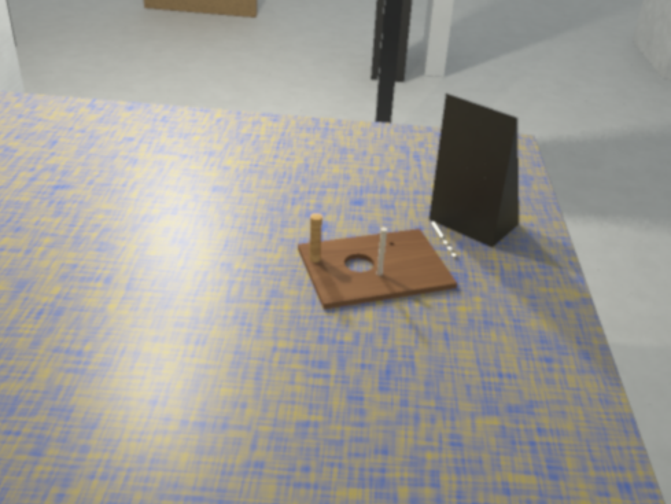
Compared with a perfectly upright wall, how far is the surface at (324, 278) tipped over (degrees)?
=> 90
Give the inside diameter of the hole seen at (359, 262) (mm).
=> 40
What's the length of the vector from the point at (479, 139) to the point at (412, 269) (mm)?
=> 195
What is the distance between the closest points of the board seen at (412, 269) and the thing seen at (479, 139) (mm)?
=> 40
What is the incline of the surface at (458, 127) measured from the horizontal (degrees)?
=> 90
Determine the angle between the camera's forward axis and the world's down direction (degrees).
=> 55
